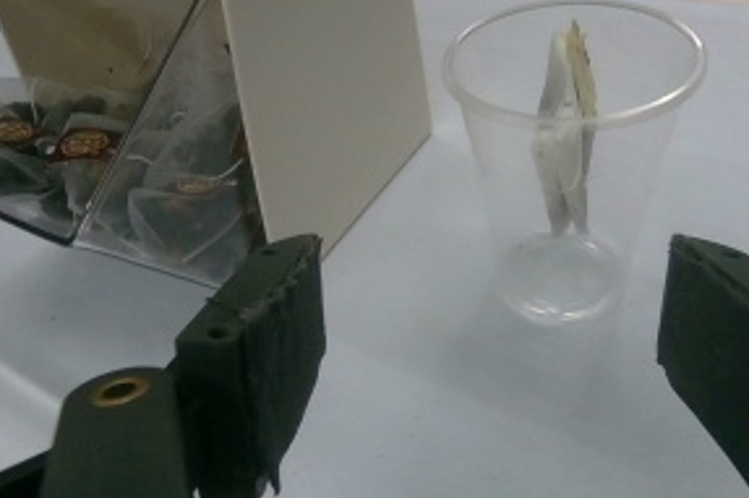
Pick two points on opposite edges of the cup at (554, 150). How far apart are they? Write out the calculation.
True size ~ 5.8 cm
Opposite edges: (462, 116), (653, 187)
Size in the image = sqrt((653 - 462)**2 + (187 - 116)**2) = 204 px
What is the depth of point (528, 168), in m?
0.15
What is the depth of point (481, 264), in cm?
23.0
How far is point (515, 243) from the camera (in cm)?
18.6
